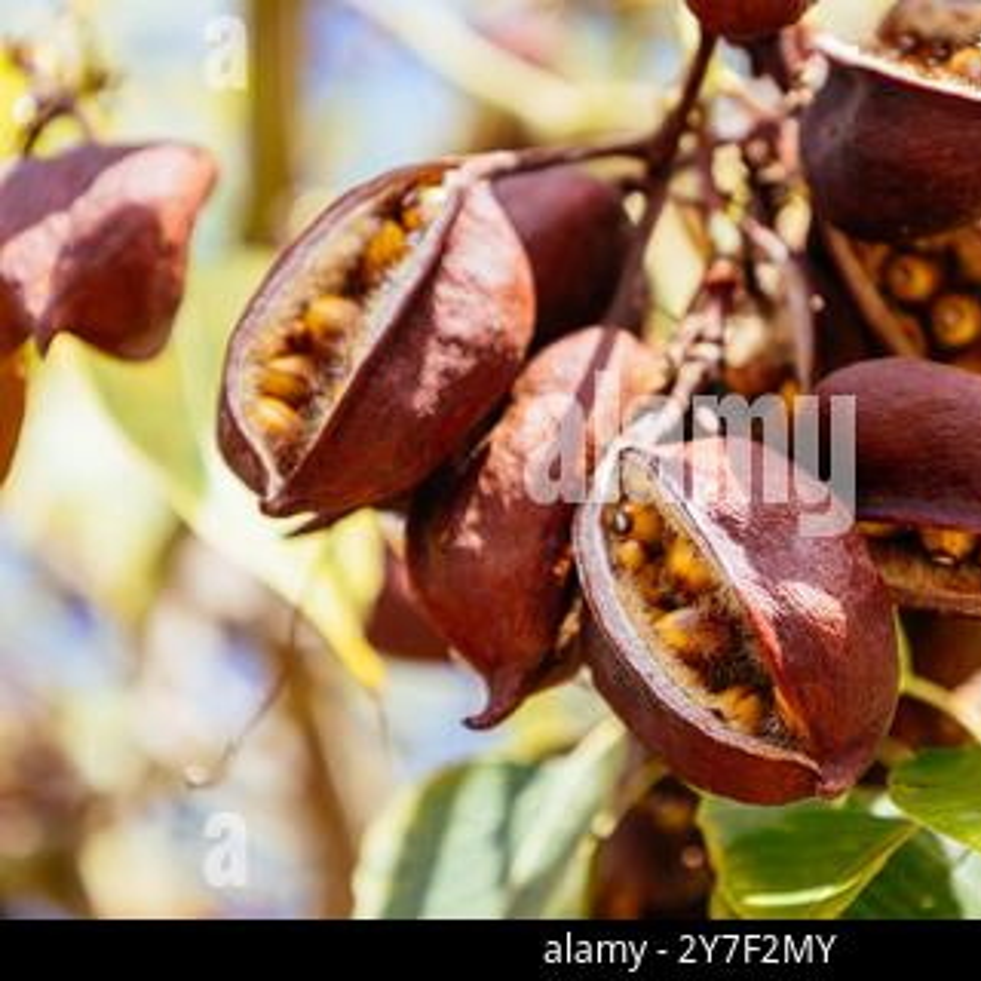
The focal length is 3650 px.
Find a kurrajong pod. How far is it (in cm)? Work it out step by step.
Pixel: (519, 525)
Edge pixels: (470, 725), (593, 329)
Size in the image = √((593 - 470)² + (725 - 329)²) = 415 px
Real size ≈ 6.1 cm
Depth = focal length · real size / size in the image = 3650 · 6.1 / 415 = 53.7 cm
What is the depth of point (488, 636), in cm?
53.9
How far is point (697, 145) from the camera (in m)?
0.605
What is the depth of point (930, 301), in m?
0.585
